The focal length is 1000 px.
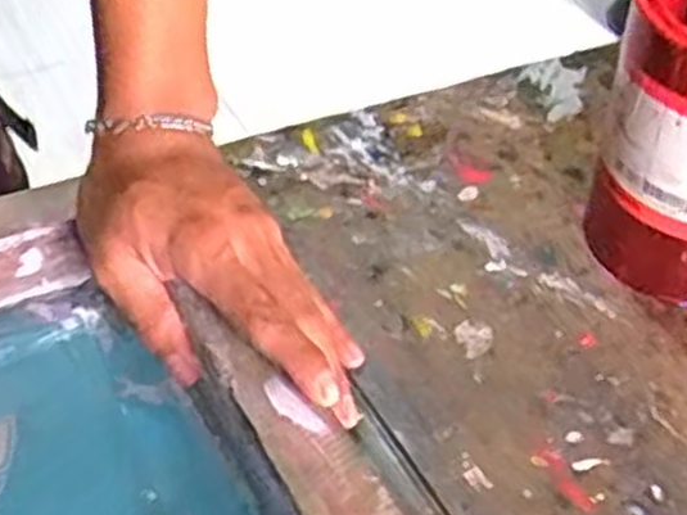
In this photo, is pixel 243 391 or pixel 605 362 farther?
pixel 605 362

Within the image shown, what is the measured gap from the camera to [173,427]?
16.60 inches

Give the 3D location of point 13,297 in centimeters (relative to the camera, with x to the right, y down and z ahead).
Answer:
(-15.0, 1.8, 47.0)

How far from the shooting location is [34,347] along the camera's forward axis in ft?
1.482

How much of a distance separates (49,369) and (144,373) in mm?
40

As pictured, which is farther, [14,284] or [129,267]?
[14,284]

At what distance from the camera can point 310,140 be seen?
58.2 centimetres

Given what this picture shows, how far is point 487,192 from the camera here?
0.550 metres

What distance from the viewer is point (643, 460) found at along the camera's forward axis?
0.413m

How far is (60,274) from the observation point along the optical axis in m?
0.476

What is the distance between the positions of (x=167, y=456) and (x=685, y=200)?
0.827 ft

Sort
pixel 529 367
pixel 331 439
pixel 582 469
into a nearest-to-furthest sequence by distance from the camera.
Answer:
1. pixel 331 439
2. pixel 582 469
3. pixel 529 367

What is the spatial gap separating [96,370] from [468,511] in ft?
0.565

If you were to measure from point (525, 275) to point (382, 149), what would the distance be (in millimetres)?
127

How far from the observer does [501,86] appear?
2.089 feet

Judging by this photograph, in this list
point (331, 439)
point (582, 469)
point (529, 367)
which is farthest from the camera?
point (529, 367)

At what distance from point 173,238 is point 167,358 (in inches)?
1.96

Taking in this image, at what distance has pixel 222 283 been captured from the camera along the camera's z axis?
0.401 meters

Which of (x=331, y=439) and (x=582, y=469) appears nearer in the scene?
(x=331, y=439)

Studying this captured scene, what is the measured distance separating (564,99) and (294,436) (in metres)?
0.342

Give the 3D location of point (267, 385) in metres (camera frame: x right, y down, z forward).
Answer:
(-0.029, 0.049, 0.387)

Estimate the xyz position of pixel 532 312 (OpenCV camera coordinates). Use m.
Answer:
(0.092, 0.027, 0.480)

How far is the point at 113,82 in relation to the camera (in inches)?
17.18
